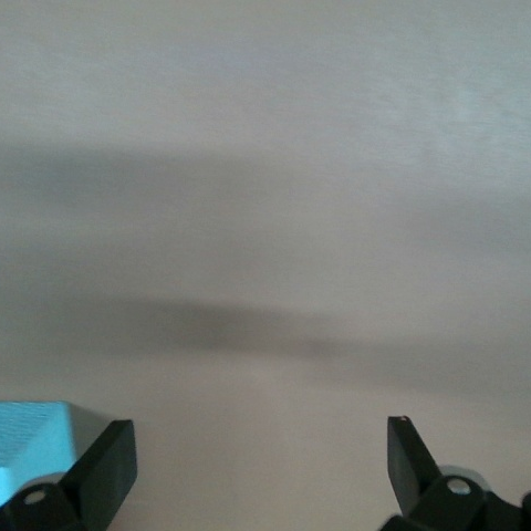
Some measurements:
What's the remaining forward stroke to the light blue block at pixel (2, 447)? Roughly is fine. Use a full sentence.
Counting only the direction the gripper points, the light blue block at pixel (2, 447) is ahead of the jaw tips by 2 in.

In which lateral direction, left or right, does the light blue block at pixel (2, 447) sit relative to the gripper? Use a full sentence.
In the photo, the light blue block at pixel (2, 447) is found to the left of the gripper.

